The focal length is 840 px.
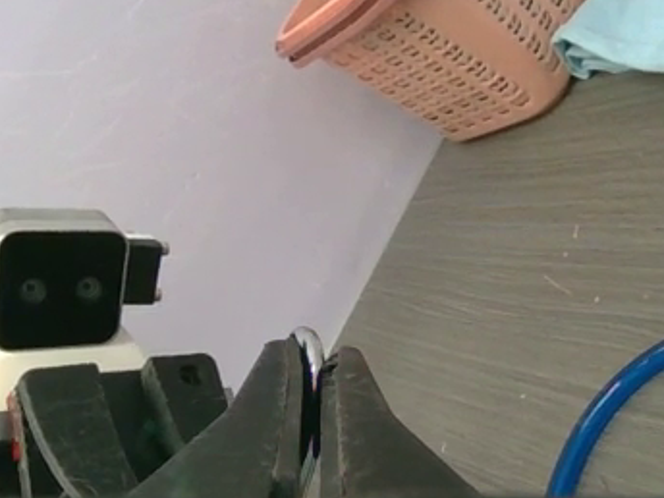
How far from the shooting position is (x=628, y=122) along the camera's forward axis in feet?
1.862

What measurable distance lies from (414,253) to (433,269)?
0.049m

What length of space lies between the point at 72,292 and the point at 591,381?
305 millimetres

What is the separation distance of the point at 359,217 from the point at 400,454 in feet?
2.469

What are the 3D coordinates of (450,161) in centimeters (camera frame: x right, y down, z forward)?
(10.8, -7.9, 76.0)

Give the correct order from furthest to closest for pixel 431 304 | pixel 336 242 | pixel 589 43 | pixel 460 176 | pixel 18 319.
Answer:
pixel 336 242 → pixel 460 176 → pixel 431 304 → pixel 589 43 → pixel 18 319

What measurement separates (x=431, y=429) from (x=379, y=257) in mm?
256

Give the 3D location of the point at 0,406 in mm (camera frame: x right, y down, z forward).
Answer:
(-101, 48, 252)

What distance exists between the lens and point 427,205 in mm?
747

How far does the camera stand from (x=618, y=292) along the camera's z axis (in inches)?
19.10

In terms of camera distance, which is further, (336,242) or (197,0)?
(336,242)

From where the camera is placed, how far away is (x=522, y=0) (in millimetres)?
618

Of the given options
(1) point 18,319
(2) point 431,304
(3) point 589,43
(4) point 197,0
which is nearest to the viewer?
(1) point 18,319

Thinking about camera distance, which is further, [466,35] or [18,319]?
[466,35]

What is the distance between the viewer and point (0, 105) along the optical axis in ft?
2.295

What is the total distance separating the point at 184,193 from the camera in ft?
2.520

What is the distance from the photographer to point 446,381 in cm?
57.8

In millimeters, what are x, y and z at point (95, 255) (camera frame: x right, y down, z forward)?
(-77, 2, 271)

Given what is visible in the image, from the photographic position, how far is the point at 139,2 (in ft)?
2.453

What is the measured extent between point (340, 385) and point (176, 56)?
68.8 cm

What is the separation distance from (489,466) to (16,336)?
1.044 feet

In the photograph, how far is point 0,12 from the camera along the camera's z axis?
69.9cm

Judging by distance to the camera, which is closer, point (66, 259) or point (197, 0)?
point (66, 259)
